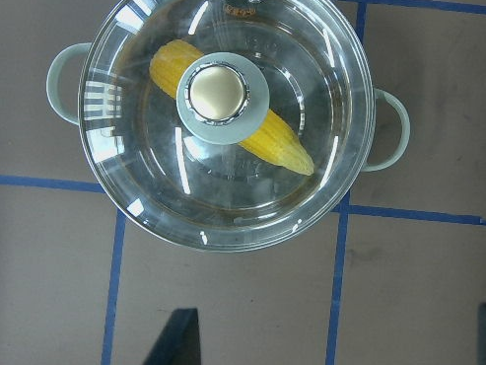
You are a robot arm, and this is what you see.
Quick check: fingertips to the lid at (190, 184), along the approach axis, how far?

approximately 11.3 in

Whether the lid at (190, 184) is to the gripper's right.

no

